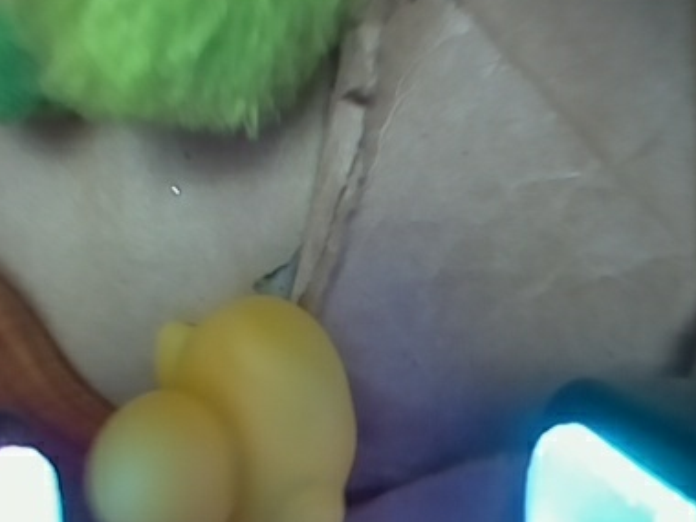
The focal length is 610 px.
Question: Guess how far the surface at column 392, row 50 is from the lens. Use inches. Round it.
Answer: Depth: 3 in.

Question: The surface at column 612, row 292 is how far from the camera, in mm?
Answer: It's roughly 96 mm from the lens.

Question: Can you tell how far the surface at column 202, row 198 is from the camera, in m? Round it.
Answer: About 0.09 m.

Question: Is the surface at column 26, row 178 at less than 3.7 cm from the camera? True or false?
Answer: false

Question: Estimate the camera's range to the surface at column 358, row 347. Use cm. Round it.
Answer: The depth is 9 cm.

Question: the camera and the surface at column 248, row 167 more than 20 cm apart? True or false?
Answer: false

